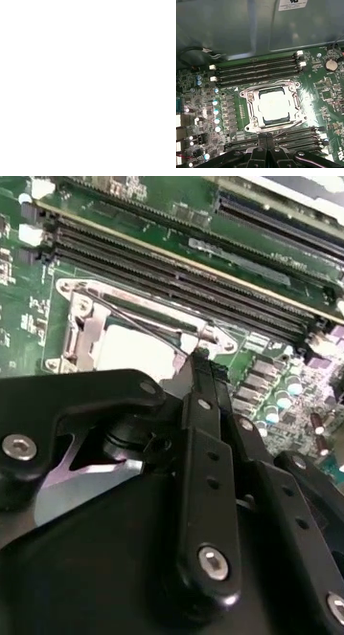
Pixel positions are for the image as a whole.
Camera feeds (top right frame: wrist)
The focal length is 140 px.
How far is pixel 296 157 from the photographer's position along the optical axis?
4.07 inches

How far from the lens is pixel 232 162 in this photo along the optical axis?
9.4 centimetres

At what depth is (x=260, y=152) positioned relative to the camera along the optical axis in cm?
10.2

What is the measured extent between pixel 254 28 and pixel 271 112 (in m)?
0.124

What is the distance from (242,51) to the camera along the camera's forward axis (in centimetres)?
23.0

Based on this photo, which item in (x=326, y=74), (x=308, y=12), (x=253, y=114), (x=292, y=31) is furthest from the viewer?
(x=326, y=74)

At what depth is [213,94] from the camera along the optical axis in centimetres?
23.0

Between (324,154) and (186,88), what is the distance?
9.51 inches

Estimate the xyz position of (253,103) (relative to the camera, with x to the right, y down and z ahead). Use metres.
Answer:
(-0.010, 0.032, 0.223)

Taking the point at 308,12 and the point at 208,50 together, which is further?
the point at 208,50

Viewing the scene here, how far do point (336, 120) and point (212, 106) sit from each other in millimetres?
204

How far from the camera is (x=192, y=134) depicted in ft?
0.702

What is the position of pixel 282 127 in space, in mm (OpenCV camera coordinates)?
(36, 68, 218)

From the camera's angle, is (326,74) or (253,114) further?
(326,74)

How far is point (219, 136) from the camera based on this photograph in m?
0.215

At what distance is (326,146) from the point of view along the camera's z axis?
0.213 metres

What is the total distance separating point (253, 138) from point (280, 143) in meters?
0.043
